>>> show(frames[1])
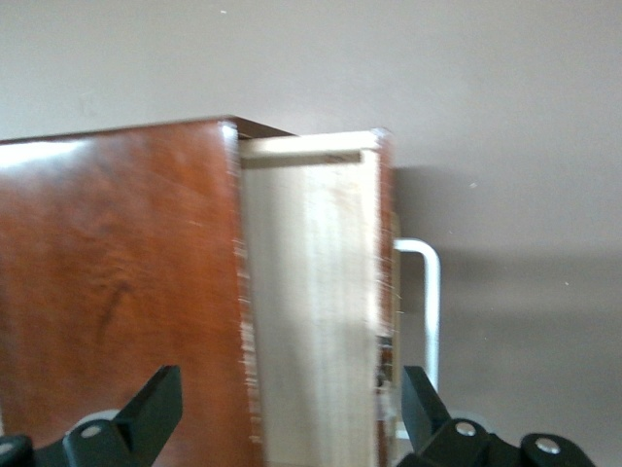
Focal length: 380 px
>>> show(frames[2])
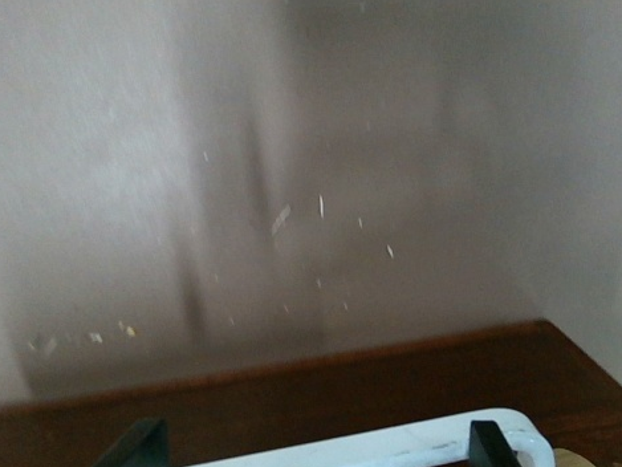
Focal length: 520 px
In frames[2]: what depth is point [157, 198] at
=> Approximately 267 mm
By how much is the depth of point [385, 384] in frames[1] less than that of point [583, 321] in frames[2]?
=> 49 mm
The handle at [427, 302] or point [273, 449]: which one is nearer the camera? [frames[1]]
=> Point [273, 449]
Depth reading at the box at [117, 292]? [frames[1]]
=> Approximately 287 mm
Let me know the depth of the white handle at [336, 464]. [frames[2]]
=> Approximately 170 mm
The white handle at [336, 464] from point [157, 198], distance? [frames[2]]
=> Approximately 161 mm
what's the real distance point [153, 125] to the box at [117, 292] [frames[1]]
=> Approximately 129 mm
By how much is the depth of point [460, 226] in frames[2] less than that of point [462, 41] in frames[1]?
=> 90 mm
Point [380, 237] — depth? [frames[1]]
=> Approximately 263 mm
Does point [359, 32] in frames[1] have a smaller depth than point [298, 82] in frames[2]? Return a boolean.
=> False
